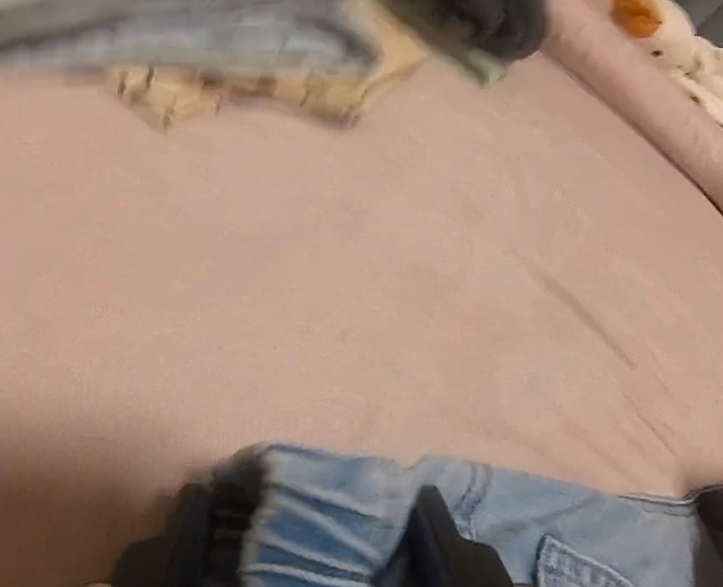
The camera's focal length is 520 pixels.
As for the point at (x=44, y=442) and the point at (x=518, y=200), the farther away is the point at (x=518, y=200).
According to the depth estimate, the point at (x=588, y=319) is twenty-six centimetres from the camera.
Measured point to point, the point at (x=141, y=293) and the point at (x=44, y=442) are six centimetres apart.
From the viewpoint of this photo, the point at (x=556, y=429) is twenty-one centimetres away.
